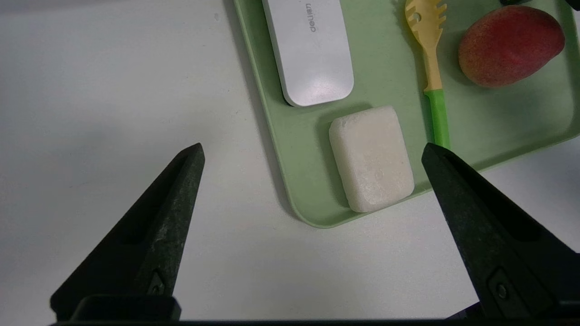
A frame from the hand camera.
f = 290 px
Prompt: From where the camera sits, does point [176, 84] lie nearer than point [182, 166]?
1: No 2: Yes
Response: 1

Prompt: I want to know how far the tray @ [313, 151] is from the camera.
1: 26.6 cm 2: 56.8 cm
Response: 1

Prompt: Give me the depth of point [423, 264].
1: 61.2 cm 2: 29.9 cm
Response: 2

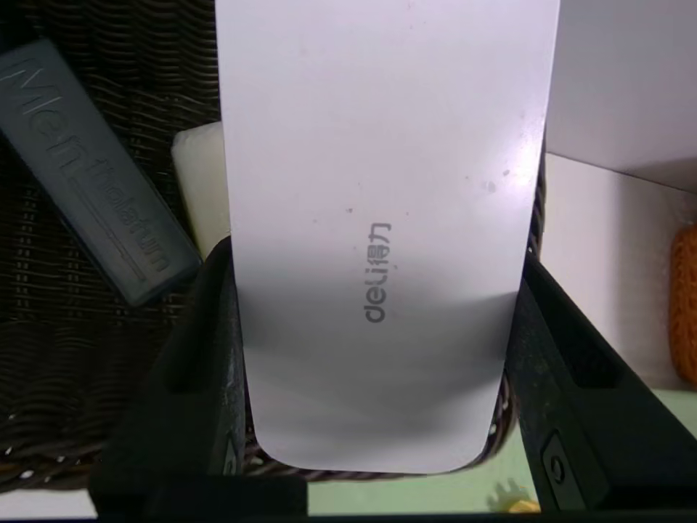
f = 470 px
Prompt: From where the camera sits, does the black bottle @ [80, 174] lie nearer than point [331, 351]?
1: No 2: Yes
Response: 1

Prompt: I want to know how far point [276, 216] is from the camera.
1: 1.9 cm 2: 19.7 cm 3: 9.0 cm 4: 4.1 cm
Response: 3

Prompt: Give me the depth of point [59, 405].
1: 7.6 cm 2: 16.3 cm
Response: 2

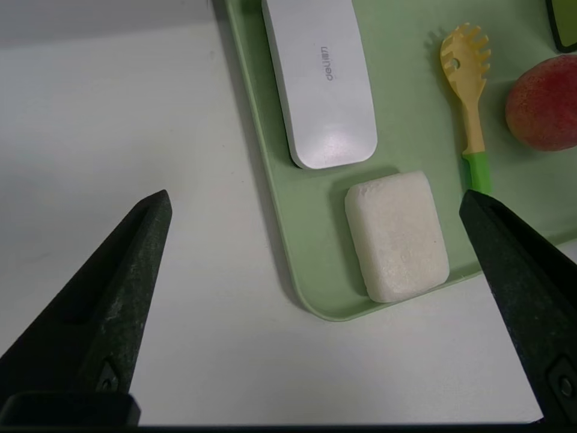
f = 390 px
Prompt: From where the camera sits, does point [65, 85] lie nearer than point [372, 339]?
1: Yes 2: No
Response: 1

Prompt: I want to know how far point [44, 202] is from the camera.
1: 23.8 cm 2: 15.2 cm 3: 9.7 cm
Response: 1

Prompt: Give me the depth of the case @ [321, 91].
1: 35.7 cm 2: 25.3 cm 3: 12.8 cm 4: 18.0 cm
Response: 2

